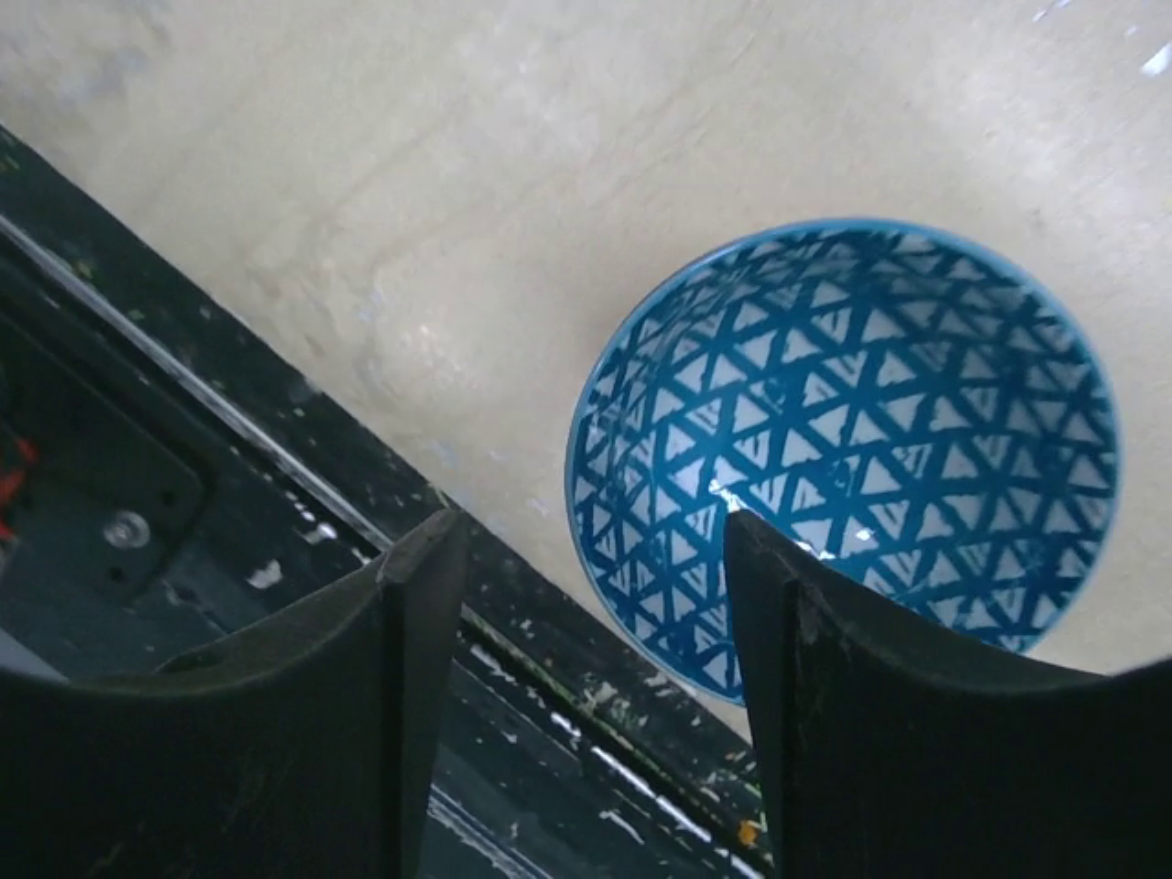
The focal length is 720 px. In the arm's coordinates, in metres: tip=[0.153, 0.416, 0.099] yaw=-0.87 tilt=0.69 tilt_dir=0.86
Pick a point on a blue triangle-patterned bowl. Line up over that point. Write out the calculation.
Blue triangle-patterned bowl: at (861, 440)
Going straight down, the gripper lands at: (608, 490)
Gap right in the picture ≈ 0.066 m
Gap up in the picture ≈ 0.007 m
Picture right, in the arm's axes = (cos(yaw), sin(yaw)) = (cos(-0.87), sin(-0.87)) = (0.645, -0.764)
Picture up, in the arm's axes = (-sin(yaw), cos(yaw)) = (0.764, 0.645)
Move = gap right * picture right + gap up * picture up = 0.066 * (0.645, -0.764) + 0.007 * (0.764, 0.645) = (0.048, -0.046) m
New position = tip + move = (0.153, 0.416) + (0.048, -0.046) = (0.201, 0.370) m
Length of the move = sqrt(0.048^2 + (-0.046)^2) = 0.066 m
Lined up before the move (within 0.02 m)? 0.066 >= 0.02, so no
